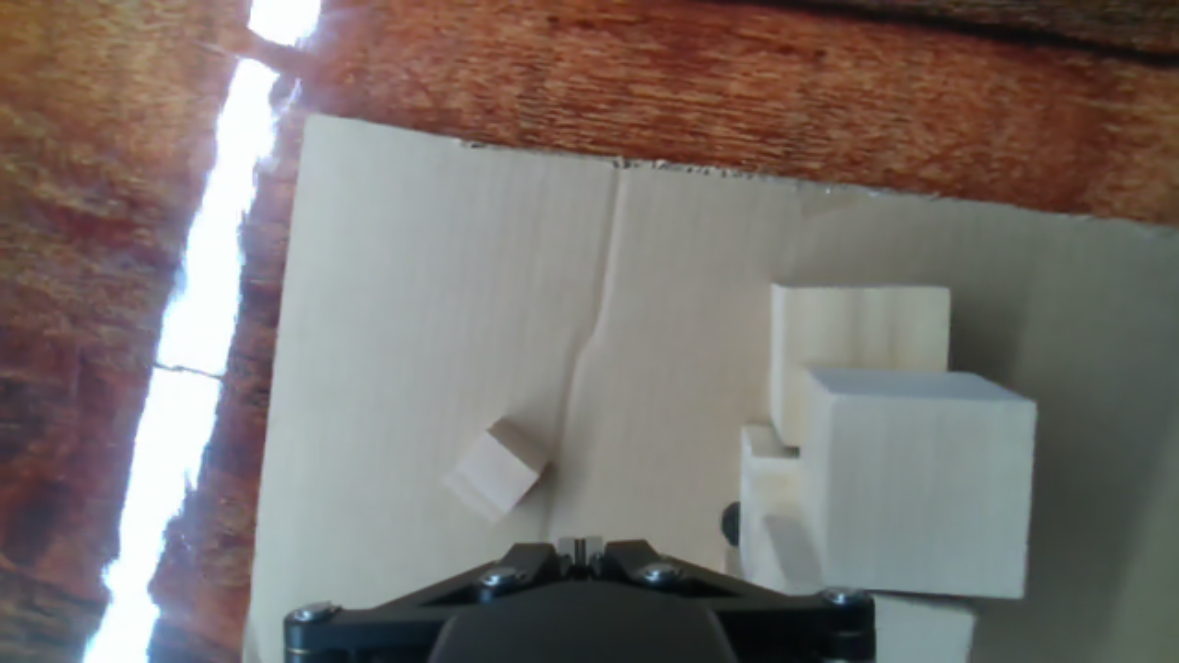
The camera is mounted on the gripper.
Prompt: Reading the picture downward from its upper edge, which comes last, the plain pale wooden cube at (x=844, y=328) or the block at (x=498, y=470)?
1) the plain pale wooden cube
2) the block
Response: 2

Prompt: Which side of the frame, left or right, would you cut away to lose the plain pale wooden cube at (x=844, y=328) while keeping the block at (x=498, y=470)?
1) right
2) left
Response: 1

Prompt: Say the plain pale wooden cube at (x=844, y=328) is blown rightward. Does it drift toward the middle or the edge of the image?
1) the middle
2) the edge
Response: 2

